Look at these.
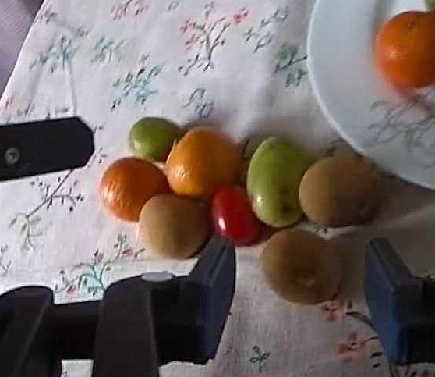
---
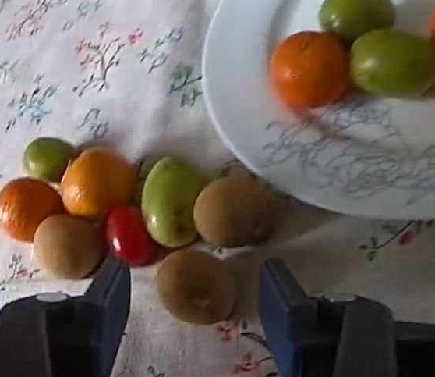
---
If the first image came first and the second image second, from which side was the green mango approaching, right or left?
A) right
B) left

A

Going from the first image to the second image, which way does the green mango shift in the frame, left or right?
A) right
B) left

B

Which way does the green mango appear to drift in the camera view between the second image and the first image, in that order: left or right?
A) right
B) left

A

